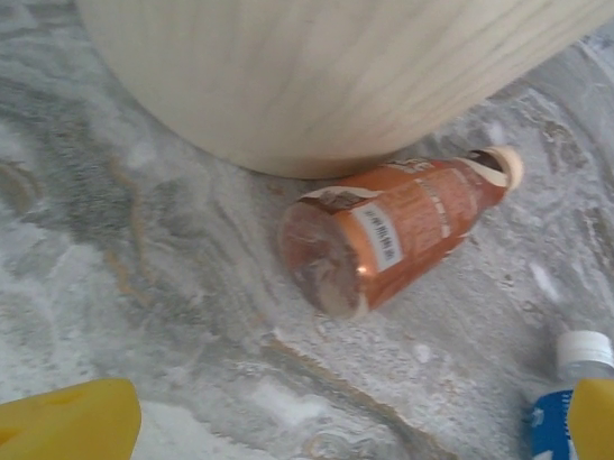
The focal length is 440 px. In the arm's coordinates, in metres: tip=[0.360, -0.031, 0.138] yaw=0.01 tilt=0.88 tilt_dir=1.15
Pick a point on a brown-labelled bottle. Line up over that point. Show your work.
Brown-labelled bottle: at (396, 232)
Where the gripper would land: (230, 396)
Error right in the picture: about 0.050 m
Error up in the picture: about 0.065 m
Picture right, in the arm's axes = (cos(yaw), sin(yaw)) = (cos(0.01), sin(0.01)) = (1.000, 0.010)
Picture up, in the arm's axes = (-sin(yaw), cos(yaw)) = (-0.010, 1.000)
Move = error right * picture right + error up * picture up = 0.050 * (1.000, 0.010) + 0.065 * (-0.010, 1.000) = (0.049, 0.066) m
Goal = tip + move = (0.360, -0.031) + (0.049, 0.066) = (0.409, 0.035) m
Length of the move = sqrt(0.049^2 + 0.066^2) = 0.082 m
Lined up already (within 0.02 m)? 0.082 >= 0.02, so no
